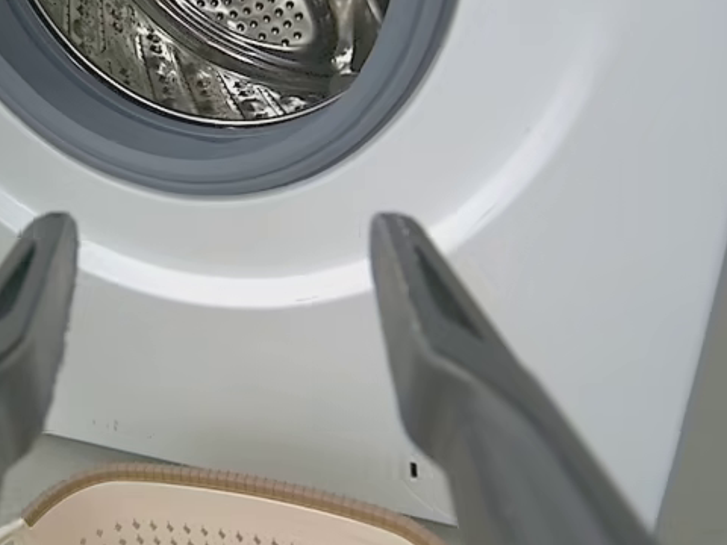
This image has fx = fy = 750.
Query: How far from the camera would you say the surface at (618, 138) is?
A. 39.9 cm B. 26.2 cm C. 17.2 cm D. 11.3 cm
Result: A. 39.9 cm
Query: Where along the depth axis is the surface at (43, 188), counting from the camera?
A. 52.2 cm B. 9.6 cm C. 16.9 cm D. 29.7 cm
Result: A. 52.2 cm
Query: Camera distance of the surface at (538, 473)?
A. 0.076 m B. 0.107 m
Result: A. 0.076 m
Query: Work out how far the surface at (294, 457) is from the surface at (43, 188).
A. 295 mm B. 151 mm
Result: A. 295 mm
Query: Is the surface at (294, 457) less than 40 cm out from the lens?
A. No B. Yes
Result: A. No
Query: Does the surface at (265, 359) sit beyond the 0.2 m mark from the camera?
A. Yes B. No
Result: A. Yes
